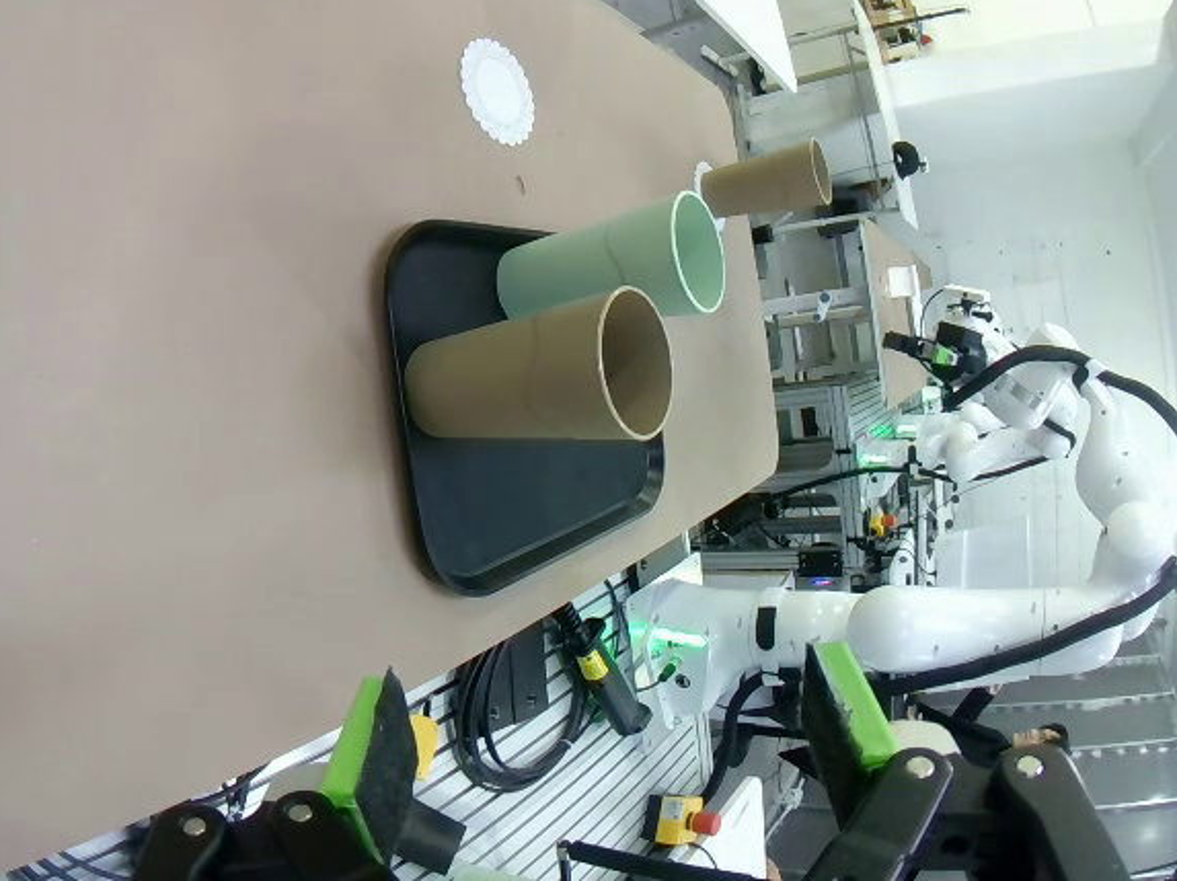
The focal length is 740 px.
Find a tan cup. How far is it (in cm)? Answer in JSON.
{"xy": [578, 368], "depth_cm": 38.7}
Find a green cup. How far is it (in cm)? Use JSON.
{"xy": [660, 249], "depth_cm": 47.7}
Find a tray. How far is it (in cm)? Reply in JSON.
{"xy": [500, 506], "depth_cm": 54.8}
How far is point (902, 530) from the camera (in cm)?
258.1
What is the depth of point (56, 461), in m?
0.283
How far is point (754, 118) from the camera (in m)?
3.981
